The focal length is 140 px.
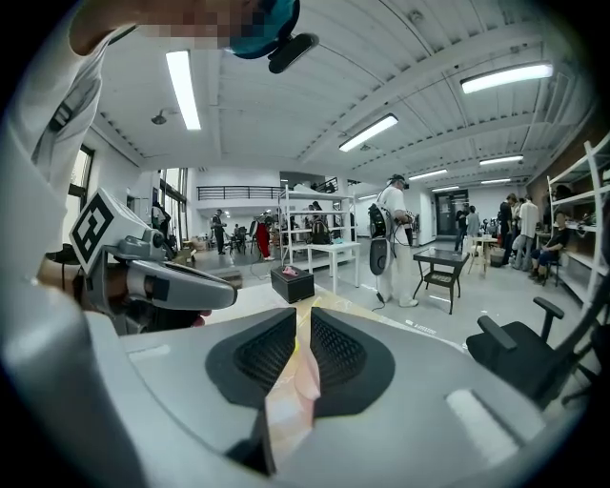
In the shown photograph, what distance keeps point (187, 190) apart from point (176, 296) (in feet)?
28.156

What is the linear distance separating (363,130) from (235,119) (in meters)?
2.108

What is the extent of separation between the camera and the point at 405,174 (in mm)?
4479

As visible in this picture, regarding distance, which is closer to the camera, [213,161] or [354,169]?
[213,161]

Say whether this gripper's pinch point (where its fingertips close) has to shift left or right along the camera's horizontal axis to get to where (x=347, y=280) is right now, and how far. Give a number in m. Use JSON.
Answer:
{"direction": "right", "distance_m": 0.831}

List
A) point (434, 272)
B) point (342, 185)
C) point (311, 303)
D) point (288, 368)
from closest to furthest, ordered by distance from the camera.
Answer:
point (288, 368) < point (311, 303) < point (434, 272) < point (342, 185)

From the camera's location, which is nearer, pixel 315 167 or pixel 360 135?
pixel 360 135

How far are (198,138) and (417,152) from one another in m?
4.754

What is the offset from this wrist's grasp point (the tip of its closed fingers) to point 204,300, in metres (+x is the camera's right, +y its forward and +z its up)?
(-0.084, 0.003, -0.003)

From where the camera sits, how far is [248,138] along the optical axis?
2470mm

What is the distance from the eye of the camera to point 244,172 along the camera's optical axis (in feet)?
19.280

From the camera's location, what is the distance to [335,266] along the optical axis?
2.040 metres

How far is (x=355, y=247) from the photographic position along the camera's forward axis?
226.0 centimetres

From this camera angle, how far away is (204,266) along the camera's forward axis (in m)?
3.345

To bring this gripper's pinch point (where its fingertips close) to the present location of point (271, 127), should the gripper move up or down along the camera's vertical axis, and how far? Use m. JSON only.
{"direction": "up", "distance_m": 2.098}

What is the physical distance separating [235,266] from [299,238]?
1.822m

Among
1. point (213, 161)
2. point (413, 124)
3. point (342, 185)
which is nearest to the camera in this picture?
point (413, 124)

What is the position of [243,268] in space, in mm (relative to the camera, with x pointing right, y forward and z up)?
(-1483, 3300, -714)

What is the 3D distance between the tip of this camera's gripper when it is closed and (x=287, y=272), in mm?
527

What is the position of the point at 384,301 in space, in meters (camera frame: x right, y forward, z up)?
(1.103, 1.752, -0.870)

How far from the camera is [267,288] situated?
2.292 feet

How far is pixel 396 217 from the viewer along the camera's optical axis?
1478mm

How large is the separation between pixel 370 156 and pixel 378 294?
11.715 ft

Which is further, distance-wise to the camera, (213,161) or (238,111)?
(213,161)

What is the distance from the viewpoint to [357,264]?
2.330m

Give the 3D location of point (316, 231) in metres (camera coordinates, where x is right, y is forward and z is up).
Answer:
(0.214, 2.521, 0.137)

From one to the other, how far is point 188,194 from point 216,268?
5.414 m
